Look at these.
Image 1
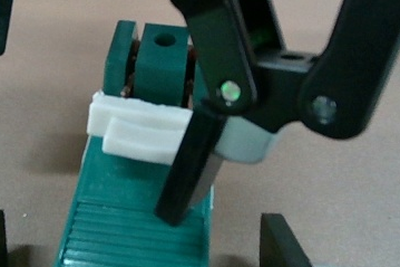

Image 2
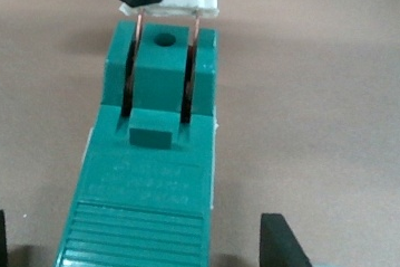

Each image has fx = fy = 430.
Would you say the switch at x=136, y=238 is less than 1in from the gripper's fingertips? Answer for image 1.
no

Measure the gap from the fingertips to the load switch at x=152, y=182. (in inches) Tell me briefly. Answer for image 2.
1.6in in a straight line.

